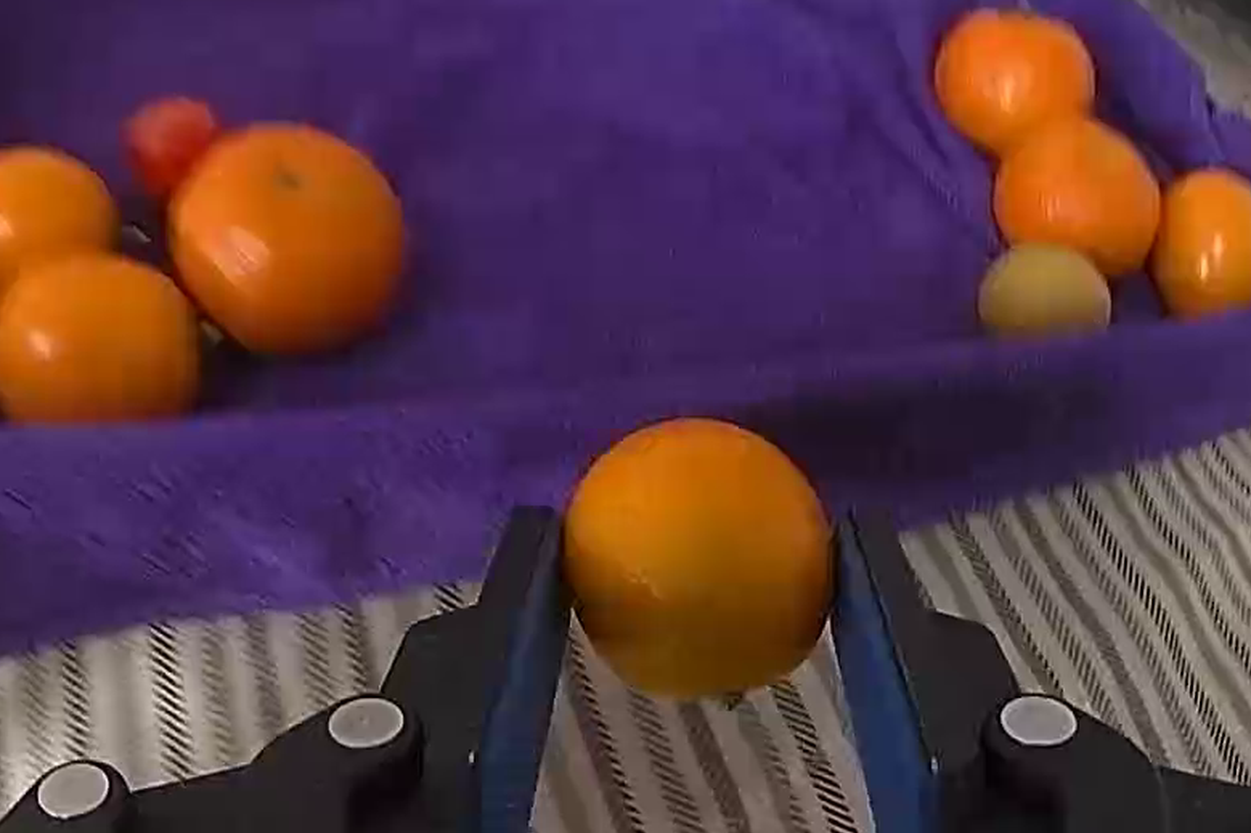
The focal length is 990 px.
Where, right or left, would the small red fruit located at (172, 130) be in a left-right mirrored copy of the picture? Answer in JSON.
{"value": "right"}
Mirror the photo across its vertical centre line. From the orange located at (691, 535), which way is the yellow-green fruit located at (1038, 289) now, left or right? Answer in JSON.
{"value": "left"}
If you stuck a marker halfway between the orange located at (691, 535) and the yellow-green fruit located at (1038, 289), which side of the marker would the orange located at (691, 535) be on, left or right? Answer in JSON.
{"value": "left"}
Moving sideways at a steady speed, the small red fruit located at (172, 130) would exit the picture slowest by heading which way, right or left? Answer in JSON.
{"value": "right"}
